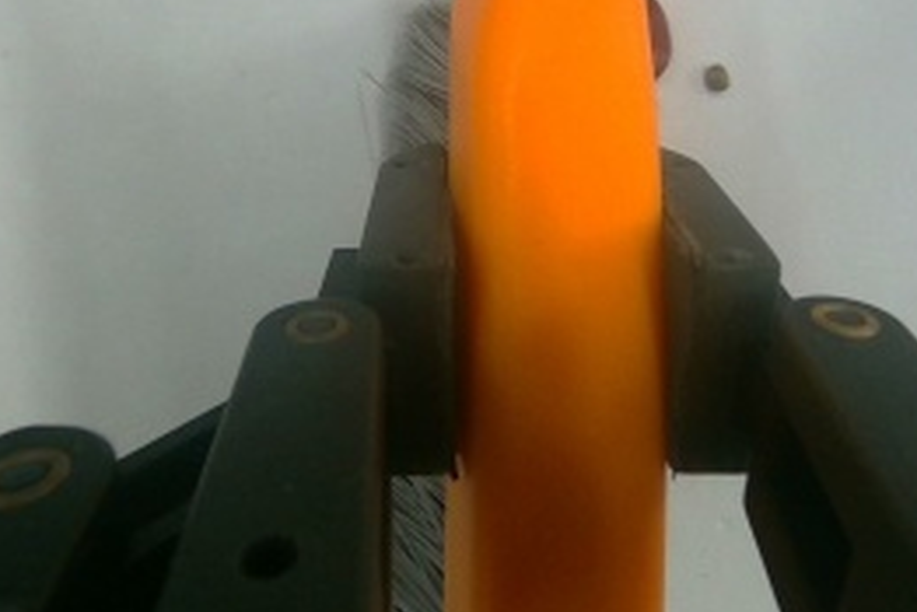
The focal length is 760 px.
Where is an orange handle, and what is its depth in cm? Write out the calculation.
Position in the image: (554, 564)
Opposite edges: (459, 215), (659, 217)
Span in the image = √((659 - 459)² + (217 - 215)²) = 200 px
Physical span ≈ 2.2 cm
Depth = focal length · physical span / span in the image = 760 · 2.2 / 200 = 8.4 cm
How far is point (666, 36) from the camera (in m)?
0.151
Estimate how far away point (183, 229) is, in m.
0.144
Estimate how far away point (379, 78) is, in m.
0.148
